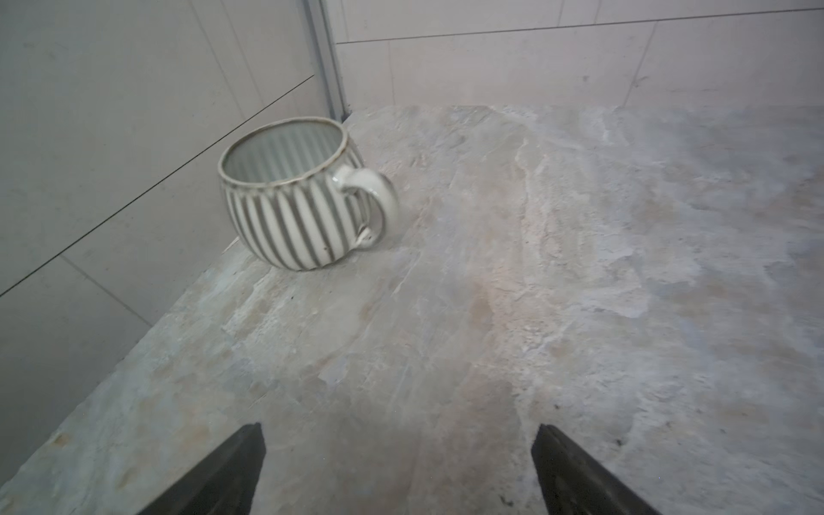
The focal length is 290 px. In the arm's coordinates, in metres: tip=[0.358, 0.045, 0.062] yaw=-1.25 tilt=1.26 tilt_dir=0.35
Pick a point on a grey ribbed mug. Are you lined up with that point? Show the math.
Grey ribbed mug: pixel (298, 186)
Spot straight below the gripper: (408, 482)
Error right in the picture ≈ -0.053 m
Error up in the picture ≈ 0.122 m
Picture right, in the arm's axes = (cos(yaw), sin(yaw)) = (cos(-1.25), sin(-1.25)) = (0.315, -0.949)
Picture up, in the arm's axes = (-sin(yaw), cos(yaw)) = (0.949, 0.315)
Move = error right · picture right + error up · picture up = -0.053 · (0.315, -0.949) + 0.122 · (0.949, 0.315) = (0.099, 0.089) m
Goal = tip + move = (0.358, 0.045) + (0.099, 0.089) = (0.457, 0.134) m
Length of the move = √(0.099² + 0.089²) = 0.133 m
Lined up (within 0.02 m)? 0.133 ≥ 0.02, so no
